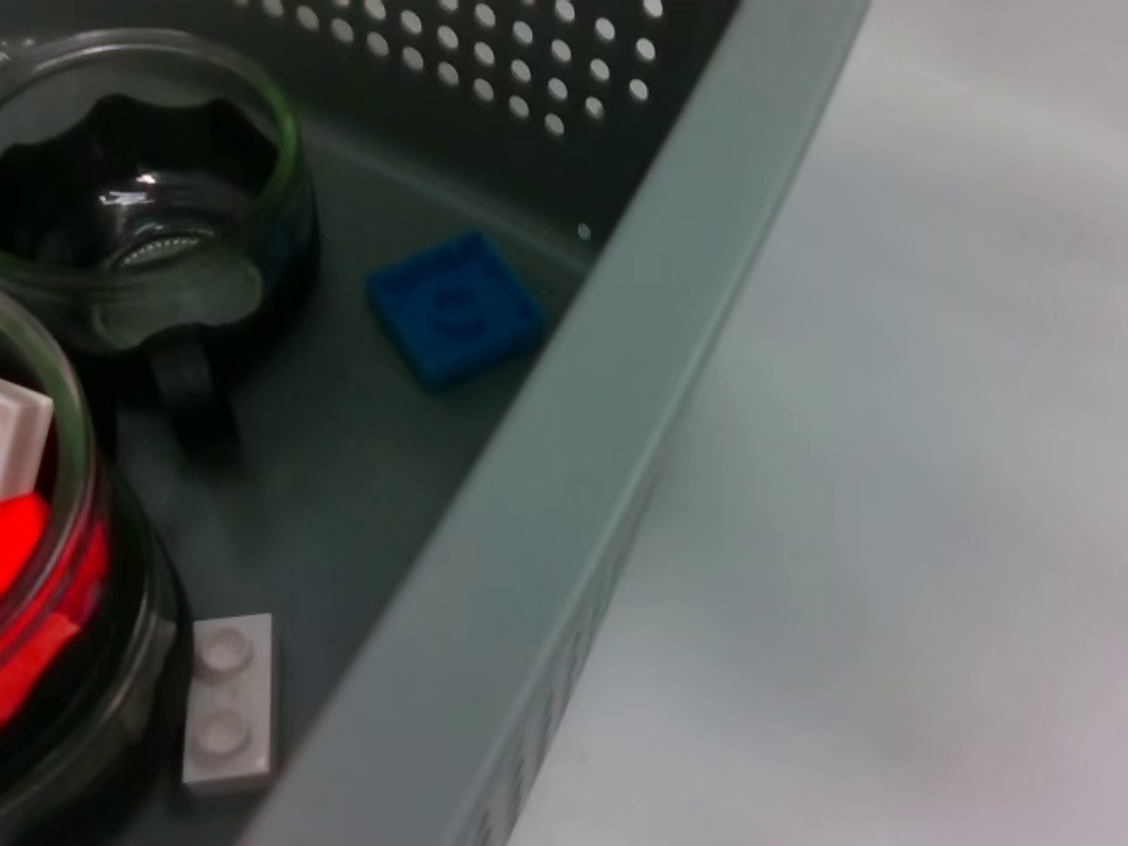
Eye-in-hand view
The estimated width of the blue block near (455, 307) is 0.03 m.
The blue block near (455, 307) sits 0.26 m from the camera.
Between the white block near (230, 721) and the blue block near (455, 307), the distance is 0.11 m.
